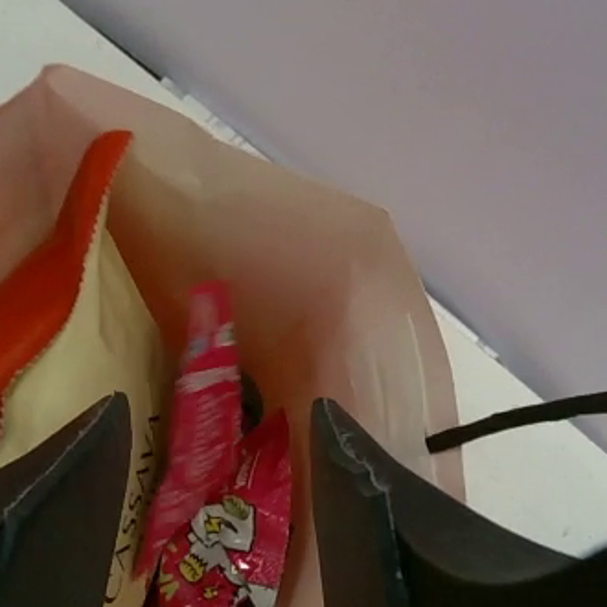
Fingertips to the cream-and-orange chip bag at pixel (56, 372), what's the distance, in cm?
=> Approximately 7.4cm.
